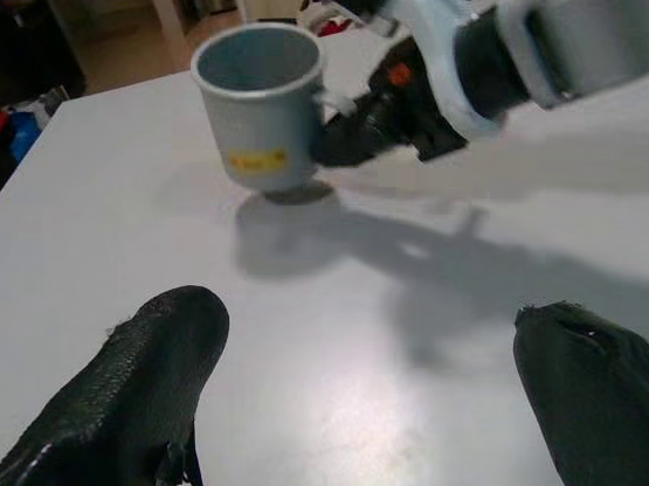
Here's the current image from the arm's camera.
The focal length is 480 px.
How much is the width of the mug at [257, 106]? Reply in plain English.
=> 7.6 cm, roughly.
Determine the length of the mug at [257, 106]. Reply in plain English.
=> About 10.8 cm, I think.
